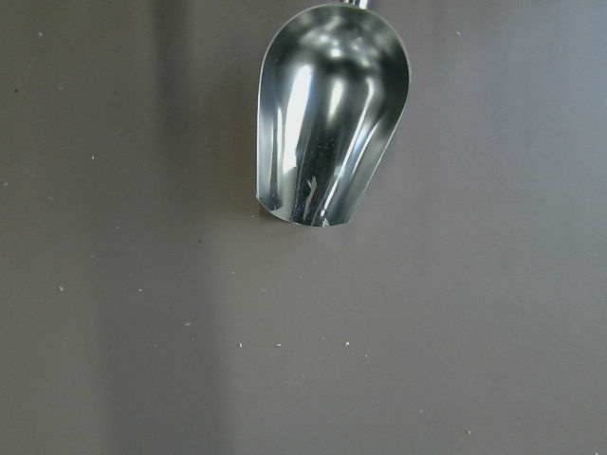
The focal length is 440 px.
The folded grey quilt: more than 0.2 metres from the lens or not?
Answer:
not in this picture
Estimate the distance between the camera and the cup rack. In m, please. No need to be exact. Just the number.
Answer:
not visible
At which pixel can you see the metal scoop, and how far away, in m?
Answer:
x=332, y=123, 0.30 metres
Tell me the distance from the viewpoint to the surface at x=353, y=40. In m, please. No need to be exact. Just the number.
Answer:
0.29
